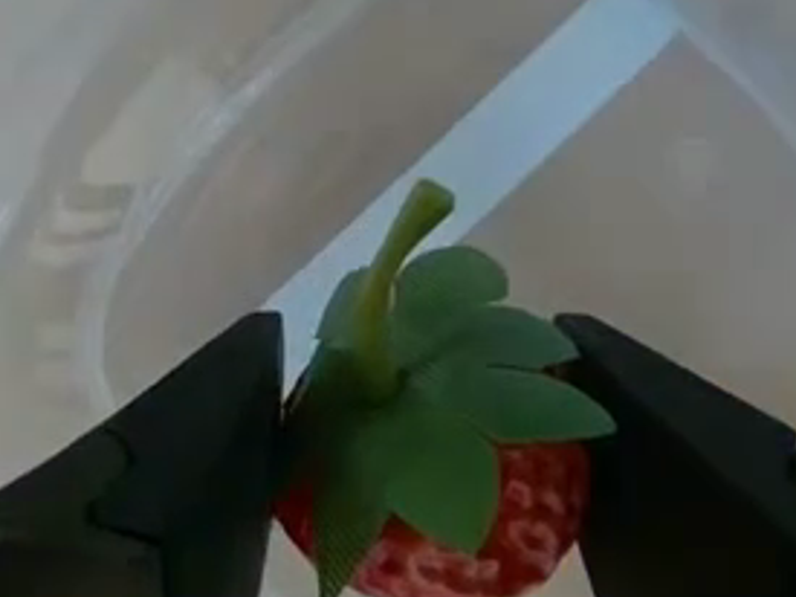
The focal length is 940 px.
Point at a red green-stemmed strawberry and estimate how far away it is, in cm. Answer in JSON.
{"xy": [432, 502], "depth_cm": 8.1}
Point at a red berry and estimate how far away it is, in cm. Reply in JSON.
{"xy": [444, 583], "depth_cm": 8.4}
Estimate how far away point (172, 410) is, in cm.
7.8
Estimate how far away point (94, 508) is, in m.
0.06
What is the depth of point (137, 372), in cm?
14.2
